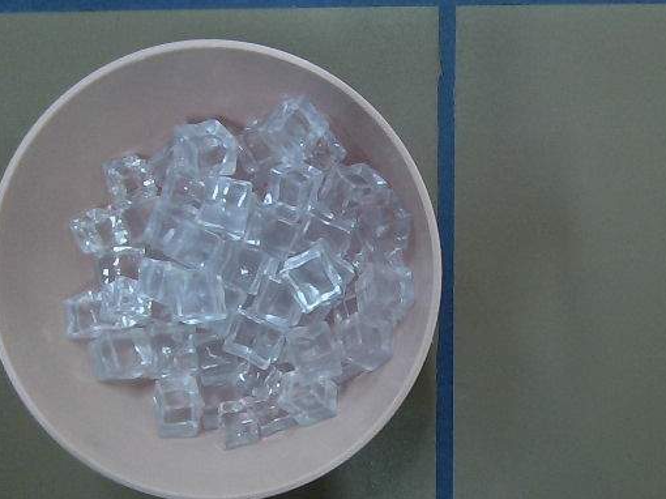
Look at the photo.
Question: So how far away from us is the ice at x=179, y=405 in this picture? (in mm) No need to be exact.
Answer: 314mm

Question: I'd like to know the width of the ice at x=179, y=405. (in mm) No need to be exact.
Answer: 25mm

Question: Please estimate how far the pink bowl at x=124, y=110 lies from the ice at x=179, y=405. (in mm) No need to be exact.
Answer: 148mm

Question: How far is the pink bowl from me, looking through this camera? (in mm) No need to be exact.
Answer: 284mm

